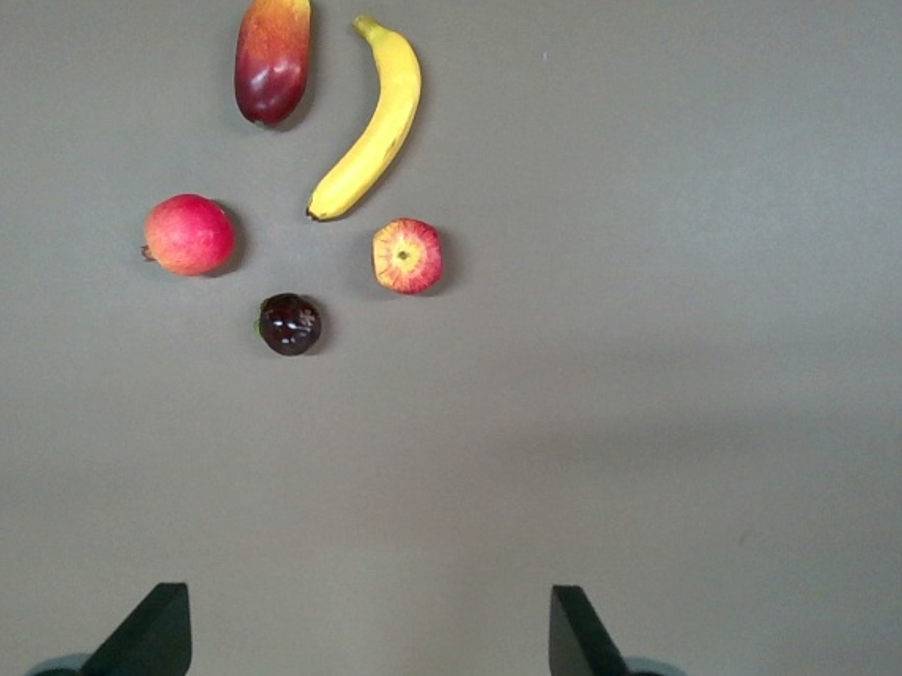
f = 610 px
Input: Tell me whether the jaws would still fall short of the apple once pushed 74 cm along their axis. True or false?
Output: false
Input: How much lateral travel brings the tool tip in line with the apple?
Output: right by 0.9 cm
